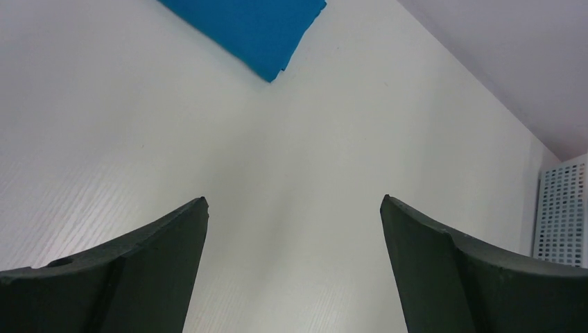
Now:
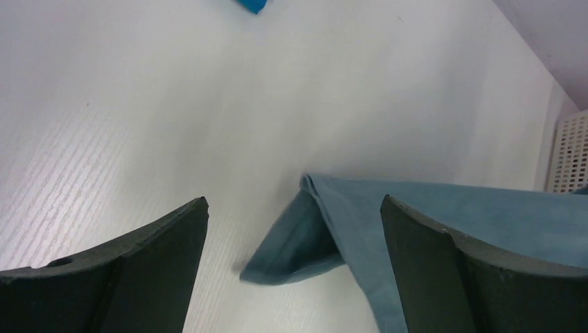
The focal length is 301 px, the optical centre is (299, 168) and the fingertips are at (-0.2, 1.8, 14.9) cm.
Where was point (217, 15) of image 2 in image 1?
[241, 83]
